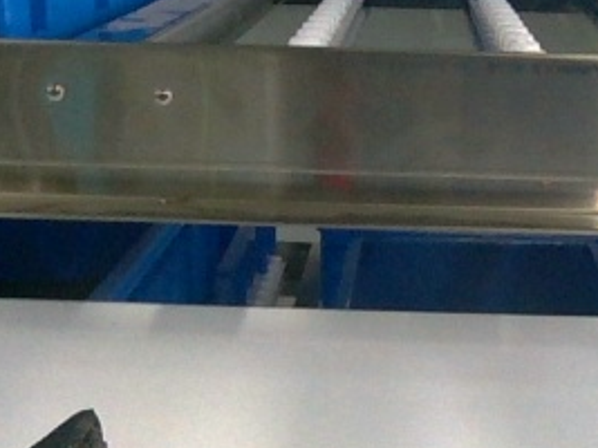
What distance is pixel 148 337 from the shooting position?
555mm

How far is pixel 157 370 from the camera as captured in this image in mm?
526

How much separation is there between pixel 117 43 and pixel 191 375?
0.619 feet

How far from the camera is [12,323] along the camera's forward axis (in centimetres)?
57.2

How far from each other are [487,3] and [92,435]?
2.619 feet

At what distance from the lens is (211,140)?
1.598 feet

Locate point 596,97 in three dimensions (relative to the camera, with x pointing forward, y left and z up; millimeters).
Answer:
(454, -155, 66)

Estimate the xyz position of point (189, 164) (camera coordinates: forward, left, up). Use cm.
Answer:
(49.5, 5.9, 3.2)

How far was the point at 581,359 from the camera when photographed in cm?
51.9

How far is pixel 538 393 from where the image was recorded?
49.4 cm

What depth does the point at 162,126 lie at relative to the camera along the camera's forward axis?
487mm

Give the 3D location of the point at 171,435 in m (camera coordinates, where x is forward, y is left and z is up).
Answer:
(0.478, 0.067, -0.112)

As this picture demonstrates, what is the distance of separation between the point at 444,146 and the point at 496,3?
1.319 ft

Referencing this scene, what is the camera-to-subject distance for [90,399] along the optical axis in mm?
505

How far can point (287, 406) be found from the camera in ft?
1.618
